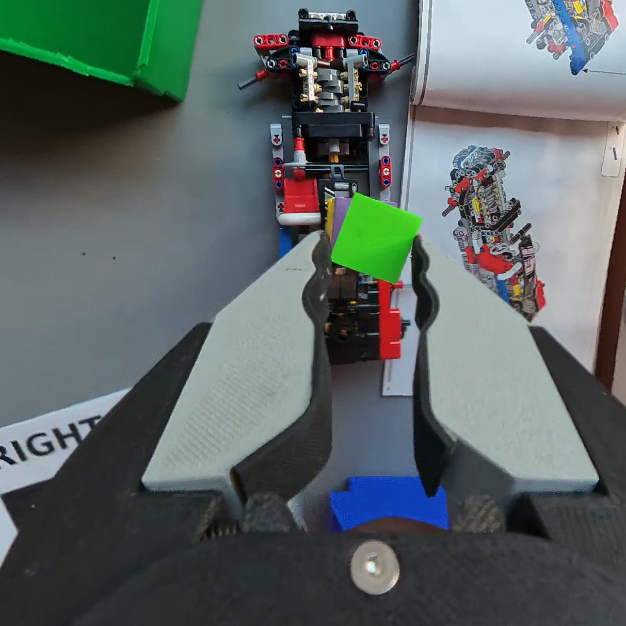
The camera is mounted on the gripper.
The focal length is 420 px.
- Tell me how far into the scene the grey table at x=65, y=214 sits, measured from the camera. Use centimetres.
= 33.5
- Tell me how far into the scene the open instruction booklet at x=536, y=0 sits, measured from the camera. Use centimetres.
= 25.8
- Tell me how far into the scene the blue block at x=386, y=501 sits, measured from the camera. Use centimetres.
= 34.8
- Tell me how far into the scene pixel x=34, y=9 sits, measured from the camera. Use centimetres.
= 29.9
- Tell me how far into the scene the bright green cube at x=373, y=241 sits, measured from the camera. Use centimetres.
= 14.1
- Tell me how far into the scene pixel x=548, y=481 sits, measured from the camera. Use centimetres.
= 6.1
